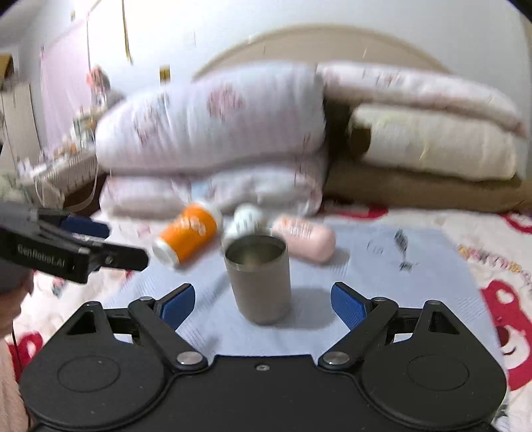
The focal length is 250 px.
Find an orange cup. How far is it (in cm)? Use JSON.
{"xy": [200, 221], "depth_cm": 46.0}
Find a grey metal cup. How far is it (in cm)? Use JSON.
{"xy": [265, 288], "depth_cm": 27.9}
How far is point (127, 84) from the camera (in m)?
1.134
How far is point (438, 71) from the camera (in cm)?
61.2
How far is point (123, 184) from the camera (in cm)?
60.3
